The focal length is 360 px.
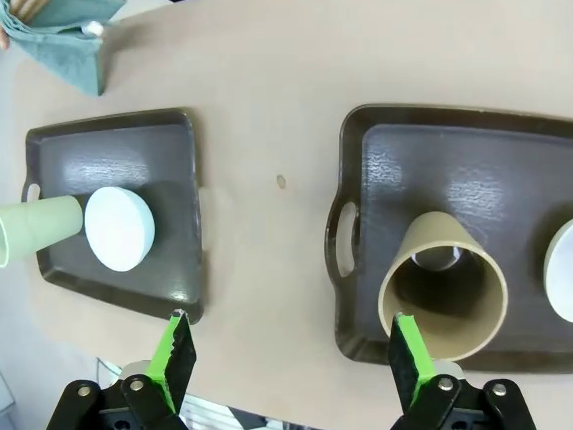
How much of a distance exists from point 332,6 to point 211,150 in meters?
0.223

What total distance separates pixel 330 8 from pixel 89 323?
650mm

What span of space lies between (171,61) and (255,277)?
30.1cm

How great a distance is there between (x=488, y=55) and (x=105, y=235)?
511mm

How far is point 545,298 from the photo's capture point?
13.09 inches

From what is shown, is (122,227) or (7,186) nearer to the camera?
(122,227)

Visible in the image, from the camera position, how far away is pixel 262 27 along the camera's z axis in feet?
1.255

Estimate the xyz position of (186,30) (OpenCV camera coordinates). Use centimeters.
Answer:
(-12.8, -23.8, 41.4)

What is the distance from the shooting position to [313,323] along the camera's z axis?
1.435 ft

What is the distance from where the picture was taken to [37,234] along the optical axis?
436 millimetres

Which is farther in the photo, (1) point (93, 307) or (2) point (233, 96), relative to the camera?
(1) point (93, 307)

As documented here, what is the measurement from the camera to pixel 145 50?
43.9 cm

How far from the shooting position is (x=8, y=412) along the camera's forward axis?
2.912 meters

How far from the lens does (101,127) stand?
0.475 m

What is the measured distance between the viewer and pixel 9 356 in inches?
100.98

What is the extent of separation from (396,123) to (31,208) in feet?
1.630

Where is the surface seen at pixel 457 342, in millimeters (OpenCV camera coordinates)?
(126, 93, 235)

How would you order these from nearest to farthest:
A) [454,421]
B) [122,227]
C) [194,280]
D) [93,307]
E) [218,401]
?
[454,421], [122,227], [194,280], [218,401], [93,307]

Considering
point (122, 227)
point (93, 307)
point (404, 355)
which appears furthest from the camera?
point (93, 307)

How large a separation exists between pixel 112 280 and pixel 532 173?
0.602 metres

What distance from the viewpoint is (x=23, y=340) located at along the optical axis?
7.666ft

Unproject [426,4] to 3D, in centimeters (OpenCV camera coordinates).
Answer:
(14.8, -22.3, 31.9)

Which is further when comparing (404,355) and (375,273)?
(375,273)
